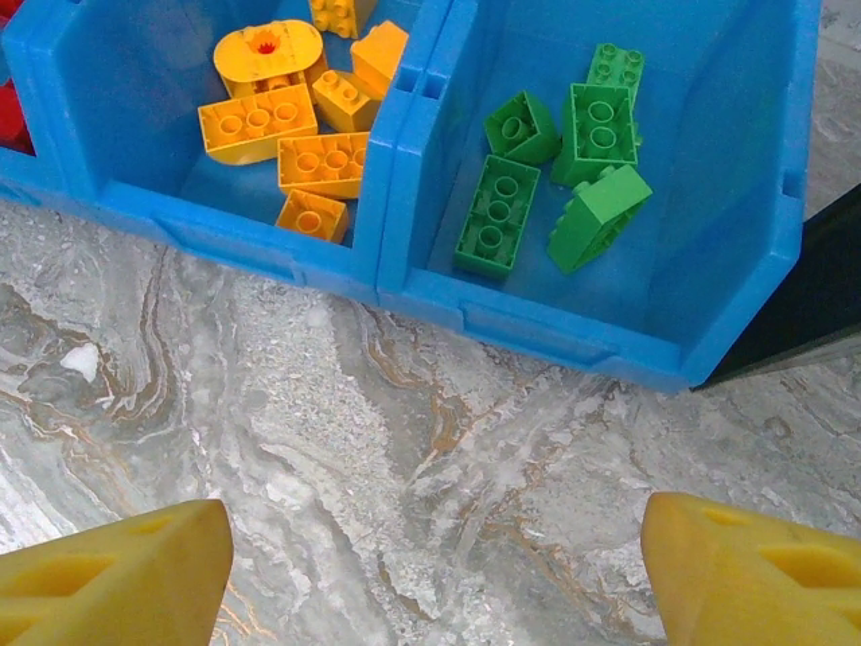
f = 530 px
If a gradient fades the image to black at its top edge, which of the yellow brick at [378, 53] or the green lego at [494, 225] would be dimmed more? the yellow brick
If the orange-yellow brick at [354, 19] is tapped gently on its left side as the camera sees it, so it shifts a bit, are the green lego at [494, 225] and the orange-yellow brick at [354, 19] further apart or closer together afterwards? closer together
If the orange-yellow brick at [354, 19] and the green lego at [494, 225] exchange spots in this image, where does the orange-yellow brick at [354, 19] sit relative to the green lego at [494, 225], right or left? right
